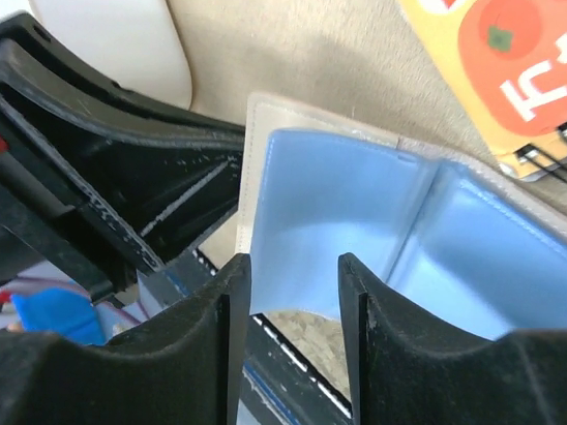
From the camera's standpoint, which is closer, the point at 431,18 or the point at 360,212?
the point at 431,18

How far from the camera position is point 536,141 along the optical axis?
0.110m

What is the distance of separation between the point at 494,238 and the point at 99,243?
14.9 centimetres

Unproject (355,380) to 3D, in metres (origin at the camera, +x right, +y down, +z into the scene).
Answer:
(0.019, 0.044, 0.104)

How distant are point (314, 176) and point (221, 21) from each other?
12.8 cm

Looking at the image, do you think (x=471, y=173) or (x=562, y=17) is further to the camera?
(x=471, y=173)

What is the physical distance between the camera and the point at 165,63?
0.249m

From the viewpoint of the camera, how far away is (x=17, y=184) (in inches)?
5.21

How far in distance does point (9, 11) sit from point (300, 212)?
0.828 ft

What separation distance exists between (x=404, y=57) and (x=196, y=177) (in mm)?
96

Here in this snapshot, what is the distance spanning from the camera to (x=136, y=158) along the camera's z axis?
0.159 metres

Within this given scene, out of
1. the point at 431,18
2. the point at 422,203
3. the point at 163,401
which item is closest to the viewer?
the point at 163,401

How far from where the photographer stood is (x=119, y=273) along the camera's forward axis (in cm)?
16.8

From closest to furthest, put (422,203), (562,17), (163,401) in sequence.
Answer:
(163,401), (562,17), (422,203)

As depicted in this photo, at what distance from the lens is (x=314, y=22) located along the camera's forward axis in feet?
0.573

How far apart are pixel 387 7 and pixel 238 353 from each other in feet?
0.421

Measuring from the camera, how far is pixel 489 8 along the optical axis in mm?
110

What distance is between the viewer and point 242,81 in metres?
0.228

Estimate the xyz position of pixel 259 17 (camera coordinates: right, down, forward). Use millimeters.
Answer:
(-12, -96, 200)

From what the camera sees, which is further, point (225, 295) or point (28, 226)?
point (28, 226)

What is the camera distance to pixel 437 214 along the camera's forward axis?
15.0cm

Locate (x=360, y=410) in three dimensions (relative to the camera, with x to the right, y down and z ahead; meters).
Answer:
(0.019, 0.048, 0.097)

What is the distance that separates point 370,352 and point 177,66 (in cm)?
22.6
